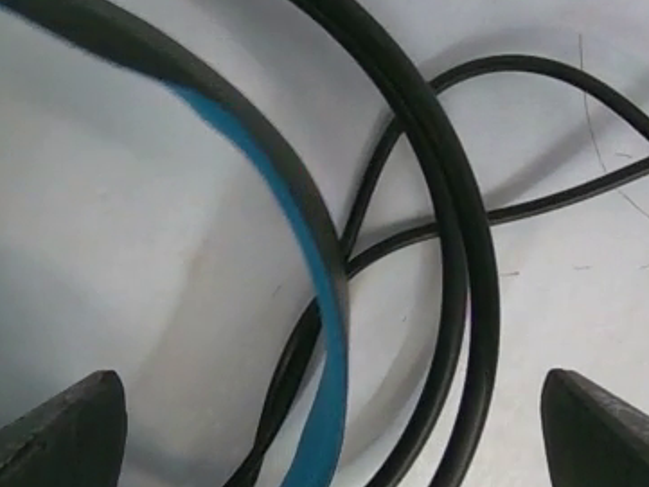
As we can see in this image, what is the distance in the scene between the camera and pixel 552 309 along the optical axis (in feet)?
0.640

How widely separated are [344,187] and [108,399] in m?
0.084

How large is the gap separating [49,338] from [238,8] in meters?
0.101

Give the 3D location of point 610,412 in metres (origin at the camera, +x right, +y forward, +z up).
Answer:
(0.044, 0.115, -0.026)

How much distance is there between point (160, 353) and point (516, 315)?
9.5cm

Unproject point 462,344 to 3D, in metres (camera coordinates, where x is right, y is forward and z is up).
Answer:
(0.035, 0.192, -0.025)

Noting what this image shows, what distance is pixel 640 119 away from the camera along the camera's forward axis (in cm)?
17.7

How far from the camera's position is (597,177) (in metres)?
0.187

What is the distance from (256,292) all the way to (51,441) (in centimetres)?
9.9

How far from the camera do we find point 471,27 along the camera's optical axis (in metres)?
0.183

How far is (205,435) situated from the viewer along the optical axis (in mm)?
213

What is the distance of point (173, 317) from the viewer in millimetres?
207

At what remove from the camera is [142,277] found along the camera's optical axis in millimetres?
205

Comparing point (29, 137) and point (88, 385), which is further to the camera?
point (29, 137)

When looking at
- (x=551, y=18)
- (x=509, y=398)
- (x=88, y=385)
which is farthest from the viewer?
(x=509, y=398)

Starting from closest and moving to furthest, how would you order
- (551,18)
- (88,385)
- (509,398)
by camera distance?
(88,385) < (551,18) < (509,398)

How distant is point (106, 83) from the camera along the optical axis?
195mm

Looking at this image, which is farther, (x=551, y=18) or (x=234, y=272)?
(x=234, y=272)

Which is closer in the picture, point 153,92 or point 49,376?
point 153,92

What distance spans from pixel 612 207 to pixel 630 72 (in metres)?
0.032

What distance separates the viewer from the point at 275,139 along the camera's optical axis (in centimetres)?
15.6

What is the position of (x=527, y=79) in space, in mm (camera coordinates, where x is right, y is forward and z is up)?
(48, 183, 38)

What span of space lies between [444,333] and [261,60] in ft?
0.263
